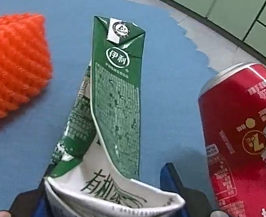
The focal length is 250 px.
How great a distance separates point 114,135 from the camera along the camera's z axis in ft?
0.355

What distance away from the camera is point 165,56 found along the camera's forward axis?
0.313 meters

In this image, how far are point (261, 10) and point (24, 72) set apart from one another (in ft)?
6.789

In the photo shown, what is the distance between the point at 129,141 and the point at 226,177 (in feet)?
0.283

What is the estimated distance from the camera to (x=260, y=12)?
1739 mm

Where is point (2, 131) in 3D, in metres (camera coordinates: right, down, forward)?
(-0.097, 0.018, 0.169)

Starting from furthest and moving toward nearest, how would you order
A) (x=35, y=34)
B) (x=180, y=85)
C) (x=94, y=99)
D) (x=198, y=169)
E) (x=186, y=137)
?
(x=180, y=85), (x=186, y=137), (x=198, y=169), (x=35, y=34), (x=94, y=99)

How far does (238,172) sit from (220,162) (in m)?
0.015

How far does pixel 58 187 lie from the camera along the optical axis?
86 mm

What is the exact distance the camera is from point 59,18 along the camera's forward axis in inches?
11.97

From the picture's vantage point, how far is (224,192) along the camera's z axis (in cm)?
15.5

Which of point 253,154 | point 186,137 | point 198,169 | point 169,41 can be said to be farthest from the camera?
point 169,41

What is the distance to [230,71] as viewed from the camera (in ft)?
0.509

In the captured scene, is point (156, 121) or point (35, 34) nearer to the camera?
point (35, 34)

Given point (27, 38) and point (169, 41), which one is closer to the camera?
point (27, 38)

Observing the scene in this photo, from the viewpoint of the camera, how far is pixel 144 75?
0.271m

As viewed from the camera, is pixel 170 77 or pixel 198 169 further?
pixel 170 77

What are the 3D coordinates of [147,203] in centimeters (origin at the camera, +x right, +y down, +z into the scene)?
(0.6, 3.5, 9.0)

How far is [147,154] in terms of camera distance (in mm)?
199

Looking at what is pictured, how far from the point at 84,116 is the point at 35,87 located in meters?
0.096

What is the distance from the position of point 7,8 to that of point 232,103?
0.300m

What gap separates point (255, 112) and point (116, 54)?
0.094 m

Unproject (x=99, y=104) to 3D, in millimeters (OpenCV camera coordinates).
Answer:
(-15, -2, 111)
